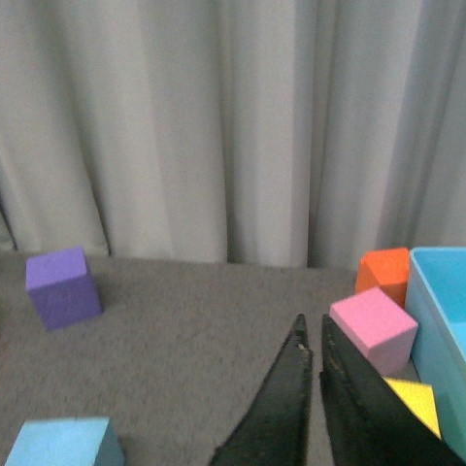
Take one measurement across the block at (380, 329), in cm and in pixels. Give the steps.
Physical size ≈ 8.1 cm
Opposite edges: (350, 296), (408, 359)
Size in the image = √((408 - 350)² + (359 - 296)²) = 86 px
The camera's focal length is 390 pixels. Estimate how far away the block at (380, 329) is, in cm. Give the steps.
Distance from the camera = focal length × physical size / size in the image = 390 × 8.1 / 86 = 36.7 cm
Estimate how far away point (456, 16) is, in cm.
42.1
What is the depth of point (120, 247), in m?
0.562
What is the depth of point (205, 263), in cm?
54.6
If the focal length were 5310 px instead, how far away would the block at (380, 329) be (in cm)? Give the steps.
Distance from the camera = focal length × physical size / size in the image = 5310 × 8.1 / 86 = 500.1 cm
